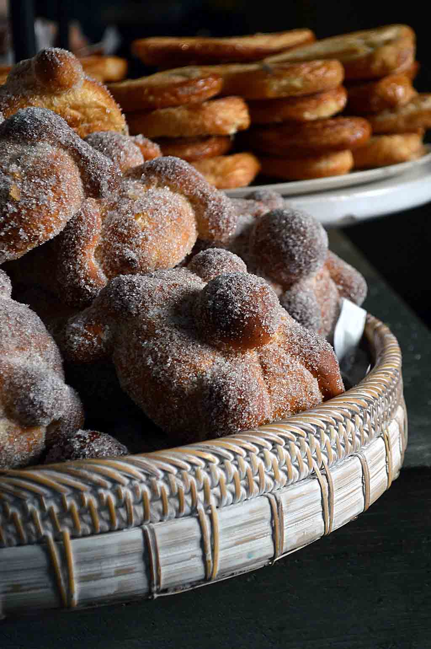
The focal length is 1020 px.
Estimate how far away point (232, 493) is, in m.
0.378
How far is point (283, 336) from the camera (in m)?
0.419
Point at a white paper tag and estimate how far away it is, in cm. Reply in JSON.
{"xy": [349, 329], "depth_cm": 49.7}
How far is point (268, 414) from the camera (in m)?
0.400
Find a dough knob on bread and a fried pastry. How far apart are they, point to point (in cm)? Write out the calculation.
Dough knob on bread: pixel (238, 311), depth ~ 39.5 cm
Fried pastry: pixel (205, 349), depth ~ 40.0 cm
Offset across the image ~ 2.0 cm
Depth offset = 40.0 - 39.5 = 0.5 cm
Distance = sqrt(offset across the image**2 + depth offset**2) = sqrt(2.0**2 + 0.5**2) = 2.1 cm
